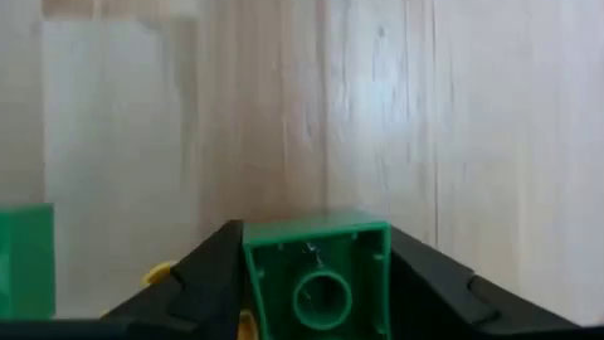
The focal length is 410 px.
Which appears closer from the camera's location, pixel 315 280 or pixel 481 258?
pixel 315 280

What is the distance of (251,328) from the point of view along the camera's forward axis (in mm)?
84

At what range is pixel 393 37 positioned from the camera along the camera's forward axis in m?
0.11

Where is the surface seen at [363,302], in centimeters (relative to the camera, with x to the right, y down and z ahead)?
(1.3, 2.8, 8.9)

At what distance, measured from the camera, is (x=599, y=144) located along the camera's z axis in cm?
11.0

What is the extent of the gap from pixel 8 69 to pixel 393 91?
10.0 cm

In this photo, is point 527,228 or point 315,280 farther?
point 527,228

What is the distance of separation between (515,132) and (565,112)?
0.54 inches

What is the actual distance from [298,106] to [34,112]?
2.72 inches

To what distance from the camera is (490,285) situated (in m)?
0.07

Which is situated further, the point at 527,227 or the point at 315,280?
the point at 527,227

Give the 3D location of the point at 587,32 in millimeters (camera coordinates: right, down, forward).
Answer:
(72, -35, 108)

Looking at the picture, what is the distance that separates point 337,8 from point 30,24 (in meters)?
0.08

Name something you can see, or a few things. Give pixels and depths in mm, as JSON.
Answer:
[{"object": "green brick", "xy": [317, 292], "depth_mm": 89}]

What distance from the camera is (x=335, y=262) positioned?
0.290ft

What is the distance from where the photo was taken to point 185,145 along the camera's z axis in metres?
0.10

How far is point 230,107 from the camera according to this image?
0.342 ft

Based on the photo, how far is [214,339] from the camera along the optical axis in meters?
0.07
